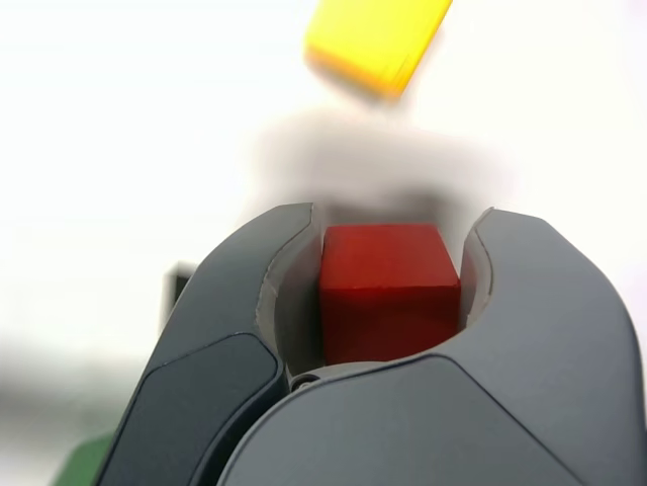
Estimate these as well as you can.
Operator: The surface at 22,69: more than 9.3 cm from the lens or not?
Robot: Yep
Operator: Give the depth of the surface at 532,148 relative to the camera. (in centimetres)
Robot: Close to 18.6 cm.
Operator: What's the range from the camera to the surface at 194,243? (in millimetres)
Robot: Somewhere near 202 mm.
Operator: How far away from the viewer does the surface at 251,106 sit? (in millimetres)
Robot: 175 mm, roughly.
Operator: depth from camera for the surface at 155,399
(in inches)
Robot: Roughly 2.6 in from the viewpoint.
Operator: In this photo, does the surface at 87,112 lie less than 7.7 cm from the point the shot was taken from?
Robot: Nope
